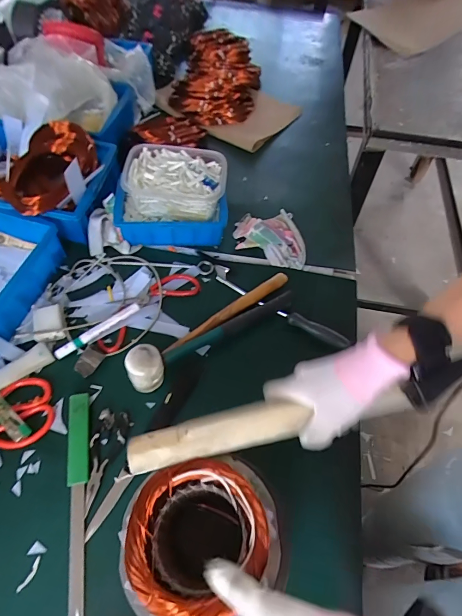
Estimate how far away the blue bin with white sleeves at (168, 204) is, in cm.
65.1
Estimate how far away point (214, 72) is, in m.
0.886
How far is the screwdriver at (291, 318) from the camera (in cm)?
60.7
